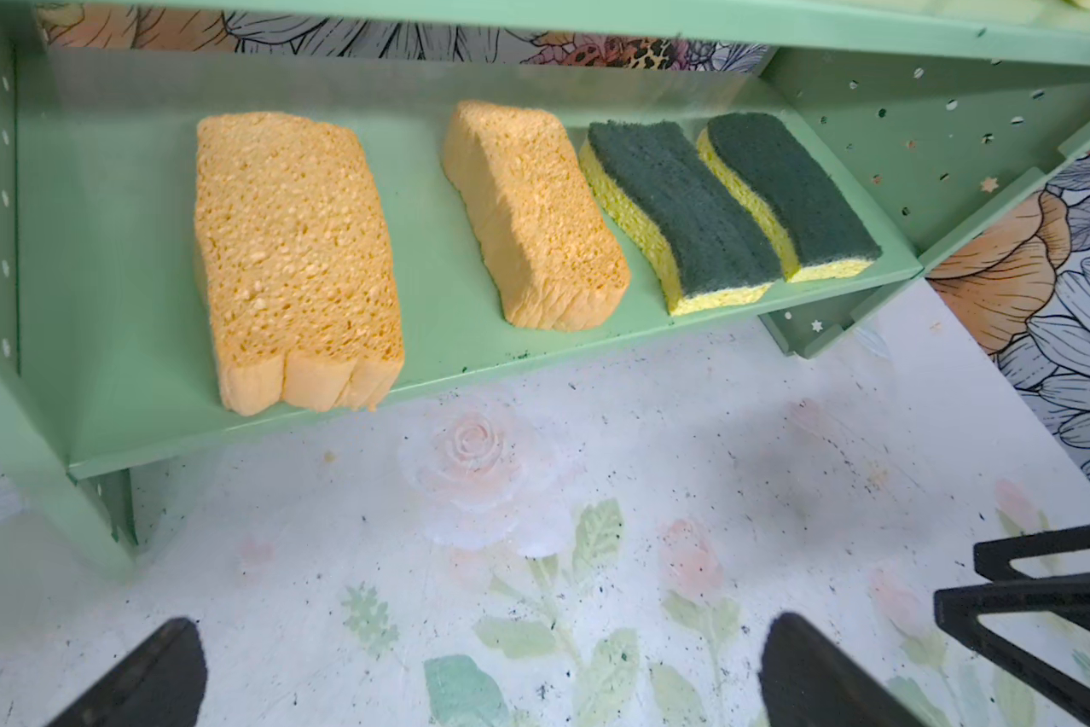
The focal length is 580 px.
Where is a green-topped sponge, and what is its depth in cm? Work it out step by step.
Pixel: (766, 167)
Edge pixels: (728, 115), (843, 278)
Size in pixels = sqrt((843 - 728)^2 + (278 - 115)^2) = 199 px
Real size ≈ 11.6 cm
Distance from the camera = focal length * real size / size in pixels = 580 * 11.6 / 199 = 33.8 cm
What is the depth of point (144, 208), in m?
0.232
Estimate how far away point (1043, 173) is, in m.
0.327
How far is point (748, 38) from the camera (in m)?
0.141
